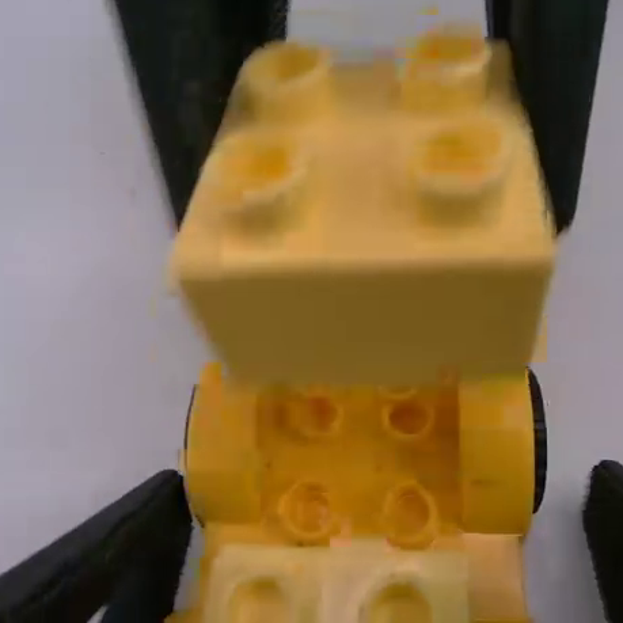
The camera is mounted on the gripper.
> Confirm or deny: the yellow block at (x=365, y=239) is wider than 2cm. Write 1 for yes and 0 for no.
1
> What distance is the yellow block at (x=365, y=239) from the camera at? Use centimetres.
4.7
